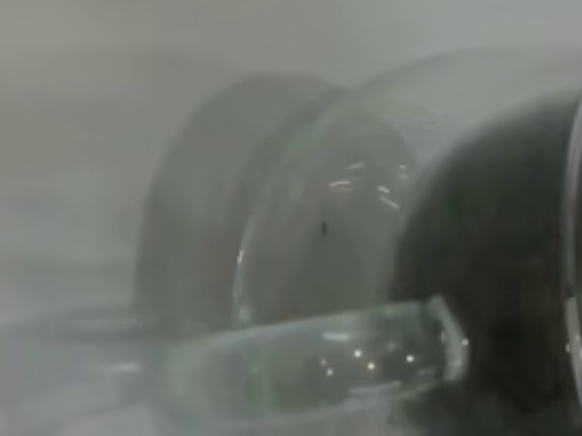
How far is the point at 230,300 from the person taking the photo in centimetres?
23.7

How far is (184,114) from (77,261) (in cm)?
3.8

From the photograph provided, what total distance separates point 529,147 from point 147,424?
81mm

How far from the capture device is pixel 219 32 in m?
0.25

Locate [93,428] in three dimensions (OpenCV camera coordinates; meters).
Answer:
(-0.033, 0.035, 0.211)

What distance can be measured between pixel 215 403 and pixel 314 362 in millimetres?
53

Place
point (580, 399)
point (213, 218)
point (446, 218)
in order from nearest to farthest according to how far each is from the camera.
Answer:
1. point (580, 399)
2. point (446, 218)
3. point (213, 218)

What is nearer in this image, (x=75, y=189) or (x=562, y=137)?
(x=562, y=137)

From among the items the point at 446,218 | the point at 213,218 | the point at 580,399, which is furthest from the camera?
the point at 213,218

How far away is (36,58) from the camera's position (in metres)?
0.21

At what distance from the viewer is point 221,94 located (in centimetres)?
24.4

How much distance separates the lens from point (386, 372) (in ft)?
0.59

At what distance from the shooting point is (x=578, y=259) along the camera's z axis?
0.584 feet

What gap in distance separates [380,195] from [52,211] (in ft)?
0.25

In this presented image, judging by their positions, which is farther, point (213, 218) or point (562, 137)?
point (213, 218)

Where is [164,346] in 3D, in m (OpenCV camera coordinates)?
(-0.022, 0.023, 0.225)

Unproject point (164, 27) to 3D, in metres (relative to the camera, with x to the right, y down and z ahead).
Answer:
(-0.023, -0.034, 0.236)

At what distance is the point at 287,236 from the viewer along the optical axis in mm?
246

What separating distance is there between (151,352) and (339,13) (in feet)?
0.30

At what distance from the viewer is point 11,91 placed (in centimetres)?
21.0

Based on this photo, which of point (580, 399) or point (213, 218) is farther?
point (213, 218)

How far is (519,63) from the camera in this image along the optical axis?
324 mm

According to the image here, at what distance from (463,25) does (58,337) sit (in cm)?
14.3
